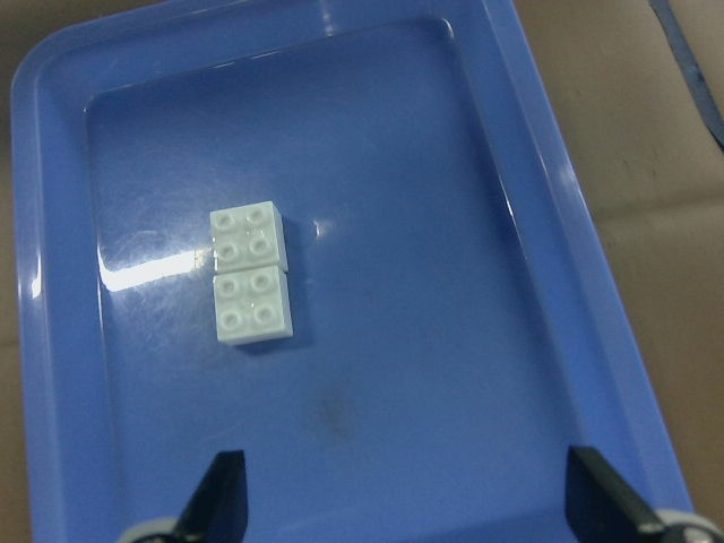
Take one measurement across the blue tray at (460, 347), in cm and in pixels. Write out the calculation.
Physical size ~ 27.1 cm
Edges: (20, 275), (608, 269)
Apparent size = sqrt((608 - 20)**2 + (275 - 269)**2) = 588 px
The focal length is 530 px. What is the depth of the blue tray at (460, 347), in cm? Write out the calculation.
Depth = focal length * physical size / apparent size = 530 * 27.1 / 588 = 24.4 cm
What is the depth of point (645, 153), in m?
0.273
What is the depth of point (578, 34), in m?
0.294
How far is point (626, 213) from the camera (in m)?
0.266
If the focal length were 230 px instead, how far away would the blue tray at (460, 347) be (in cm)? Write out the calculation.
Depth = focal length * physical size / apparent size = 230 * 27.1 / 588 = 10.6 cm
